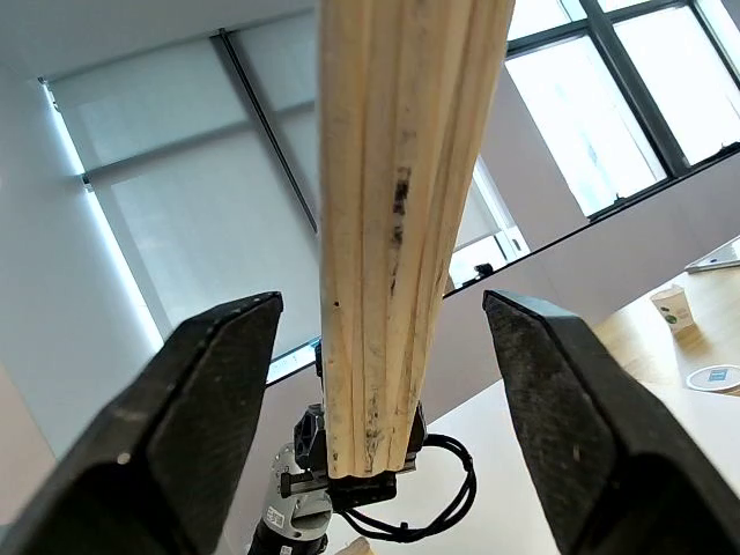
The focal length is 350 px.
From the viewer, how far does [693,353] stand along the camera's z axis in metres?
0.669

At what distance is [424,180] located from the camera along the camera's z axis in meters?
0.069

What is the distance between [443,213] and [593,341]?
0.124ft

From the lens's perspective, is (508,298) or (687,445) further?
(508,298)

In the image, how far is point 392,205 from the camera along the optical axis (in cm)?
7.1

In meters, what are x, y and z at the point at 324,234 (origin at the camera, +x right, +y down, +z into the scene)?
(-0.012, -0.012, 0.076)

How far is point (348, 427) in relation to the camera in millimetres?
122

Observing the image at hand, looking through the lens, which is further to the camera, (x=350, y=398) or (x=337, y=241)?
(x=350, y=398)

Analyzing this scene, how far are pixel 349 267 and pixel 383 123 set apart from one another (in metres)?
0.031

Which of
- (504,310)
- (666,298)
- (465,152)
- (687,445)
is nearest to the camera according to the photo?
(687,445)

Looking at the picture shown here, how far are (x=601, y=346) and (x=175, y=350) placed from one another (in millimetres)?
79

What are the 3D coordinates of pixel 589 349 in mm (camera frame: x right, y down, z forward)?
(38, 11, 64)

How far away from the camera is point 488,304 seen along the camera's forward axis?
10.4 cm

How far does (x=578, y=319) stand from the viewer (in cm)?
7.2

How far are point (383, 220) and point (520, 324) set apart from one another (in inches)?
1.56

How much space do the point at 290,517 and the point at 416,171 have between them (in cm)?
37.1

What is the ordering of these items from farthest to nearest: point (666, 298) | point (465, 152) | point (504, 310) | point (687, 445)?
1. point (666, 298)
2. point (504, 310)
3. point (465, 152)
4. point (687, 445)

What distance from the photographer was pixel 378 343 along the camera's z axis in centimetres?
10.0

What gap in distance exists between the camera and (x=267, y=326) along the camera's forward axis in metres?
0.095

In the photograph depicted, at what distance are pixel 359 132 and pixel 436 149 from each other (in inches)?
0.58

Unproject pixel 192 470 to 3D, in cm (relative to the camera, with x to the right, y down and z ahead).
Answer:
(-3.3, 3.2, 6.2)

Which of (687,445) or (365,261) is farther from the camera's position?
(365,261)

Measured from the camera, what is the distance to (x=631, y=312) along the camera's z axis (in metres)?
1.029
